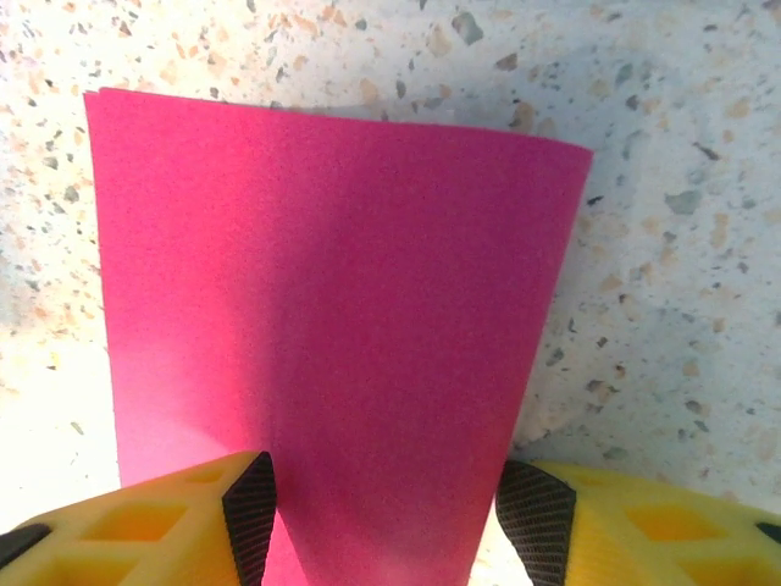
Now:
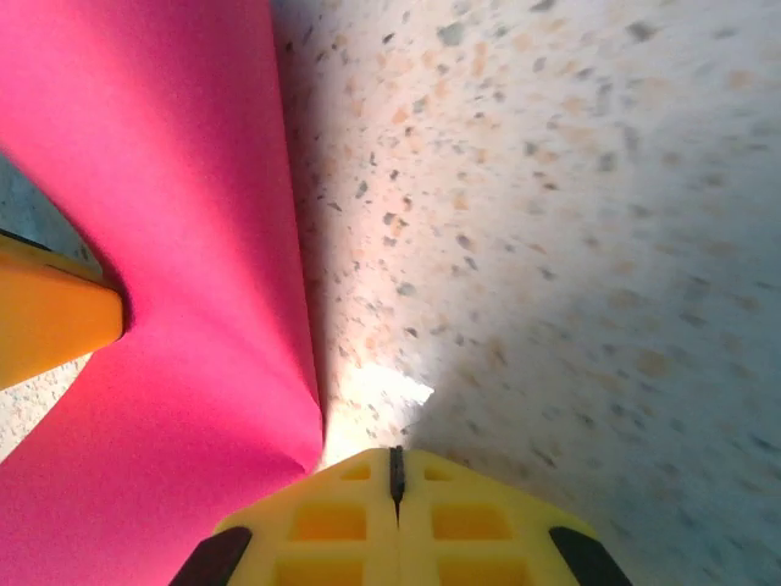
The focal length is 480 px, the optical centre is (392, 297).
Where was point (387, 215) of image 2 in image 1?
[590, 382]
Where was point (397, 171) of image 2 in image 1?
[605, 338]
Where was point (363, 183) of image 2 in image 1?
[556, 350]
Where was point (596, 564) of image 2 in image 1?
on the gripper
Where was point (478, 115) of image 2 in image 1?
[716, 285]
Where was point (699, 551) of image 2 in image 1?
out of view
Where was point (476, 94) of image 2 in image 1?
[713, 264]
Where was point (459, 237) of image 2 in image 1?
[686, 401]
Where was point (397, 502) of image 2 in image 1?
on the gripper
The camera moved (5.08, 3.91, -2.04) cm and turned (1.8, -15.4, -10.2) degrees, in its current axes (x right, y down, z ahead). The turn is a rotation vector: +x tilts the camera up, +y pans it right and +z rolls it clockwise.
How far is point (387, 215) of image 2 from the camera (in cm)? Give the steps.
Match in image 1: (590, 382)
Lens distortion: small
Without the rotation = (590, 382) rotated by (-1.8, 15.4, 10.2) degrees = (742, 466)
Disparity in x = 742 - 387 = 355 px
Pixels from centre = 742 - 392 = 350 px
Depth = (focal length * move right - pixels from centre * move ahead) / disparity = (480 * 5.08 - 350 * (-2.04)) / 355 = (2438.4 - (-714)) / 355 = 3152.4 / 355 = 8.9 cm
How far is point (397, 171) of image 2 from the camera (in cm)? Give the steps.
Match in image 1: (605, 338)
Lens distortion: small
Without the rotation = (605, 338) rotated by (-1.8, 15.4, 10.2) degrees = (771, 419)
Disparity in x = 771 - 397 = 374 px
Pixels from centre = 771 - 392 = 379 px
Depth = (focal length * move right - pixels from centre * move ahead) / disparity = (480 * 5.08 - 379 * (-2.04)) / 374 = (2438.4 - (-773.16)) / 374 = 3211.56 / 374 = 8.6 cm
